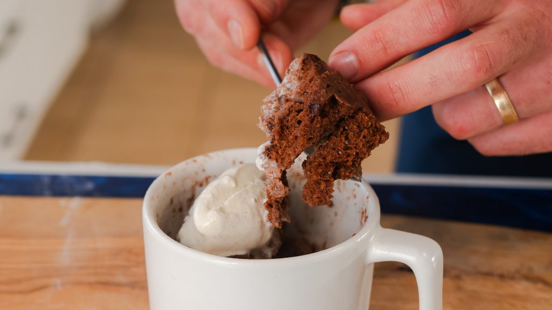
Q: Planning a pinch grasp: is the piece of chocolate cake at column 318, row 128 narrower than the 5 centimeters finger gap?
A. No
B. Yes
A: B
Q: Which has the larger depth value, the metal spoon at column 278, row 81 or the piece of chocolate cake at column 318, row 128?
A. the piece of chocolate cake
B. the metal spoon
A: B
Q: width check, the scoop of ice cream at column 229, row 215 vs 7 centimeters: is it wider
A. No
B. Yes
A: A
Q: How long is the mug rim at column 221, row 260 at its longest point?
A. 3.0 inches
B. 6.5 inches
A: A
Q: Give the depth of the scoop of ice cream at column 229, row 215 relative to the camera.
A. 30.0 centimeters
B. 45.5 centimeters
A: A
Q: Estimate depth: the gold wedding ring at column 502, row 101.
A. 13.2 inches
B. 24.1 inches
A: A
